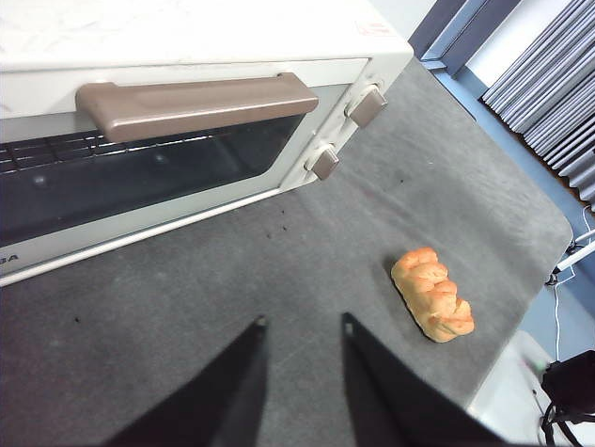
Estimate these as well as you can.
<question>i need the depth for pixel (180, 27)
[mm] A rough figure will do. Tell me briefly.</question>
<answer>The camera sees pixel (180, 27) at a depth of 221 mm.</answer>
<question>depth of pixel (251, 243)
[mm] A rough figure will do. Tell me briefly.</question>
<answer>The scene depth at pixel (251, 243) is 424 mm.</answer>
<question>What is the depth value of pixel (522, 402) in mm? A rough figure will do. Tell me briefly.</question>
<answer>In camera coordinates, pixel (522, 402) has a depth of 482 mm.</answer>
